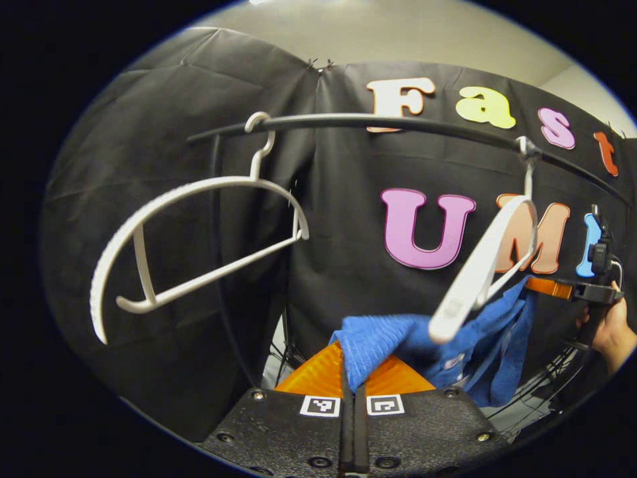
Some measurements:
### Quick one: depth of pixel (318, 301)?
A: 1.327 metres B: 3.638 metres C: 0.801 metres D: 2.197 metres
C

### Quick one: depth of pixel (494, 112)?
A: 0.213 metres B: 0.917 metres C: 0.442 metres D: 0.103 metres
C

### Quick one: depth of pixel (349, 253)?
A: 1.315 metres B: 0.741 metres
B

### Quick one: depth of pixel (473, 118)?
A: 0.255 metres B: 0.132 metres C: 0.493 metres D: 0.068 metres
C

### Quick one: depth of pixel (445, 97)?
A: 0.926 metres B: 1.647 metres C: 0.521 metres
C

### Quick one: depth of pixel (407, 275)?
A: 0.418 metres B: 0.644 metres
B

